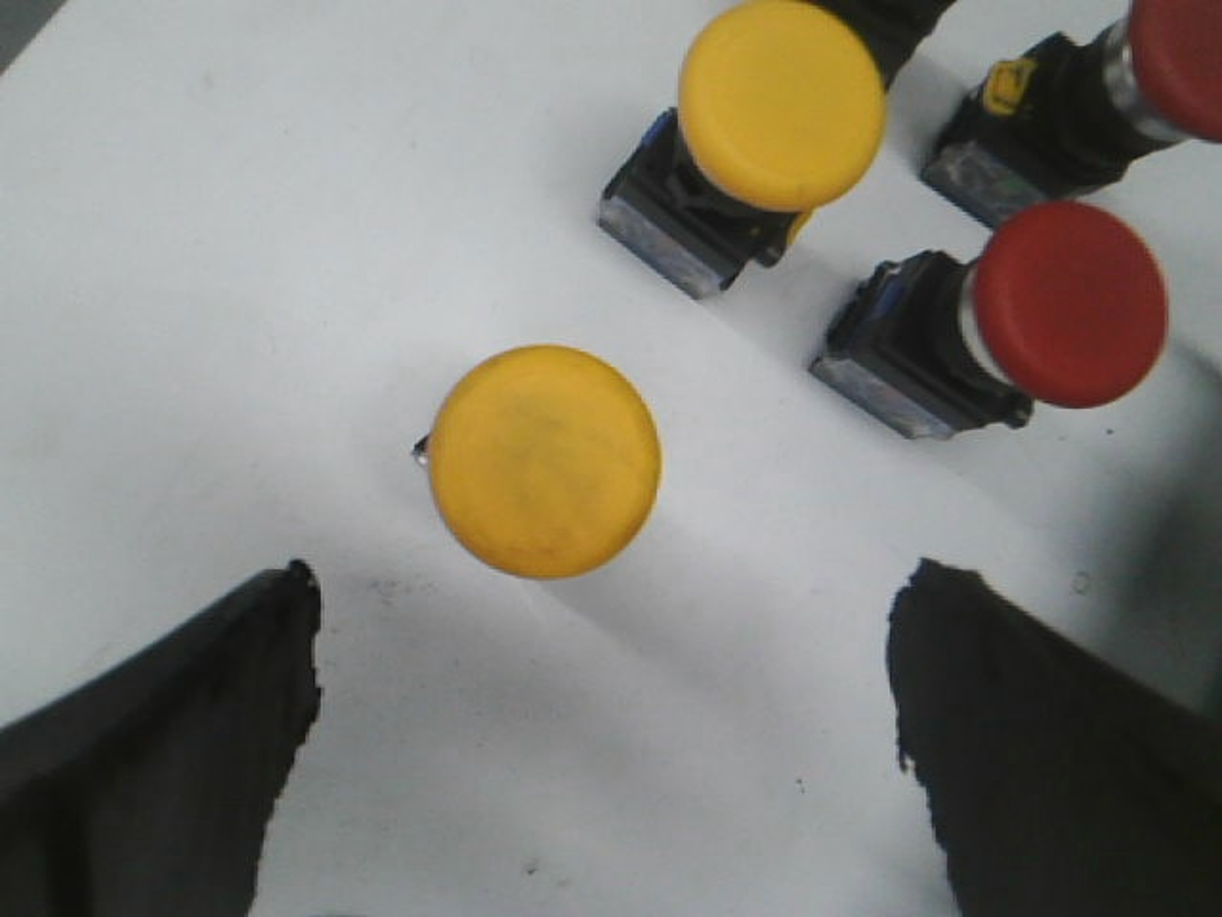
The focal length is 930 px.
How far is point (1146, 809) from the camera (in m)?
0.070
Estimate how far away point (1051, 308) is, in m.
0.169
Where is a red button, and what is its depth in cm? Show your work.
Pixel: (1072, 295)
Endpoints: (1070, 203), (1070, 405)
Span in the image = 405 − 203 = 202 px
Physical span ≈ 3.7 cm
Depth = focal length × physical span ÷ span in the image = 930 × 3.7 ÷ 202 = 17.0 cm
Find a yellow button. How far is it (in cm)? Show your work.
Pixel: (545, 453)
Endpoints: (428, 462), (659, 462)
Span in the image = 659 − 428 = 231 px
Physical span ≈ 3.7 cm
Depth = focal length × physical span ÷ span in the image = 930 × 3.7 ÷ 231 = 14.9 cm
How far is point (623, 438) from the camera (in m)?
0.153
